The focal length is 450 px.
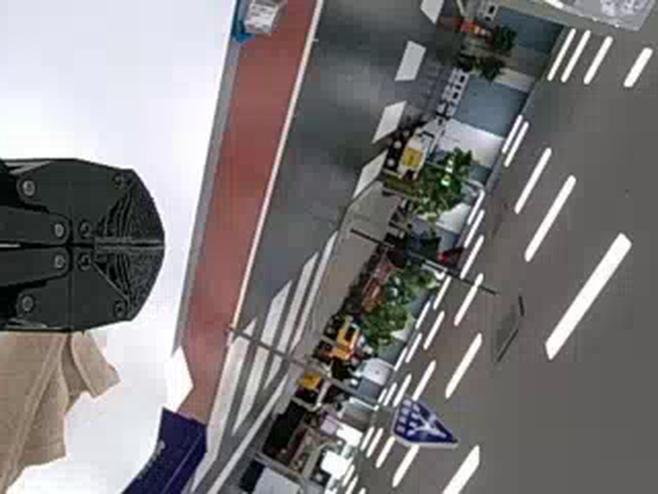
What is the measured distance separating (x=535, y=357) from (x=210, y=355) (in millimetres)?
3231

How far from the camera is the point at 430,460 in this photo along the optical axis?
6309 mm

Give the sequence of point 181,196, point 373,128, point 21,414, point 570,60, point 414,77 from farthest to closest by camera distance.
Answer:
point 570,60
point 414,77
point 373,128
point 181,196
point 21,414

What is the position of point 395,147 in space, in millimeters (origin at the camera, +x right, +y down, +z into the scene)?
(1317, -1982, 8887)

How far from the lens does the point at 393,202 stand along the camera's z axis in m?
10.141

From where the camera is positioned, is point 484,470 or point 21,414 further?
point 484,470

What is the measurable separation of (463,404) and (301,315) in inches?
104.03

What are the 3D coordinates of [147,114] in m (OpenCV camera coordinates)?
(-0.198, -0.145, 0.475)

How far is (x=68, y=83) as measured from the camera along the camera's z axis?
374 millimetres

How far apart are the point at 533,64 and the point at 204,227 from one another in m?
13.249

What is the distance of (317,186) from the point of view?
471.0 cm

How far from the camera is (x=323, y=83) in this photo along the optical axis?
11.626 ft

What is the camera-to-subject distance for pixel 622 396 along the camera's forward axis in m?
2.891

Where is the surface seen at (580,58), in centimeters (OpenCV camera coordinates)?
(494.6, -370.6, 885.1)

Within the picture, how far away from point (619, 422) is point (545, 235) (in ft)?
11.965

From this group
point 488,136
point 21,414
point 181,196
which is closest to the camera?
point 21,414

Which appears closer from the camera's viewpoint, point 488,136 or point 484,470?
point 484,470

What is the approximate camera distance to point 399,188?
29.091ft

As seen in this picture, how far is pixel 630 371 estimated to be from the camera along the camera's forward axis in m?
2.925

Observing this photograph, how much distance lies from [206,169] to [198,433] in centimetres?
135.0

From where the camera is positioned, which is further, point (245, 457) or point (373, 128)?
point (245, 457)

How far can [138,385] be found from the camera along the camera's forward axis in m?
0.711

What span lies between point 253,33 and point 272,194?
1.578 meters
